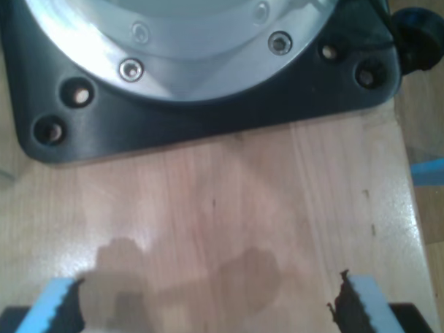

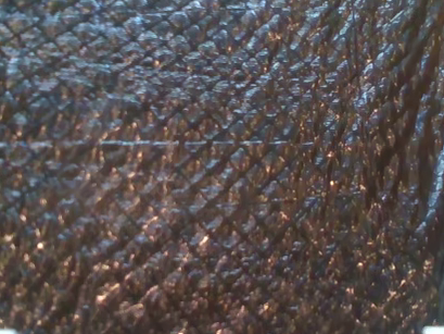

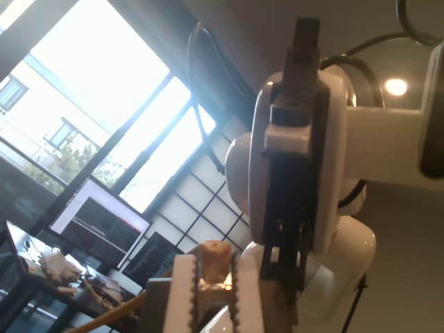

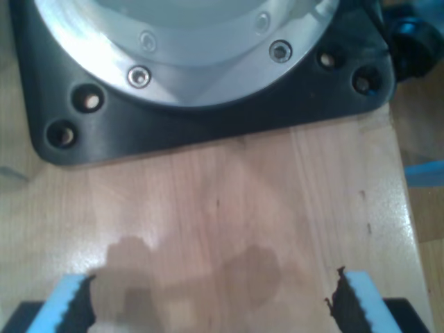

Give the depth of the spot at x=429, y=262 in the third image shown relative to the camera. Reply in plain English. It's about 118.0 inches away.
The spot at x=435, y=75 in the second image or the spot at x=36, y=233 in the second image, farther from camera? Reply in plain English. I'd go with the spot at x=435, y=75 in the second image.
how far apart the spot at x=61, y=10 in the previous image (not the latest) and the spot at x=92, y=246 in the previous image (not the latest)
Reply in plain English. The distance is about 49.8 inches.
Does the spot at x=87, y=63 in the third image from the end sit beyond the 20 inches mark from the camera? no
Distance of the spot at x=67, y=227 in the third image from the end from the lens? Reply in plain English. Roughly 8.9 inches.
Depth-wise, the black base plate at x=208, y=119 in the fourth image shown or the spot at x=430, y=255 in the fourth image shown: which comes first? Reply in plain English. The black base plate at x=208, y=119 in the fourth image shown is closer to the camera.
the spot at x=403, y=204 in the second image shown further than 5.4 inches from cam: yes
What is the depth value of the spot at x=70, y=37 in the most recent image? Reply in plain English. Estimated at 6.1 inches.
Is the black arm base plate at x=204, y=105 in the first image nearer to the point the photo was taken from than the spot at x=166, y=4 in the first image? no
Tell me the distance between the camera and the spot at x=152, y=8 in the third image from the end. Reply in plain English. It's roughly 10.7 inches from the lens.
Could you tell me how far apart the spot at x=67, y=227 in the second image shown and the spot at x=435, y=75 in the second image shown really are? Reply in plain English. The distance is about 7.2 inches.
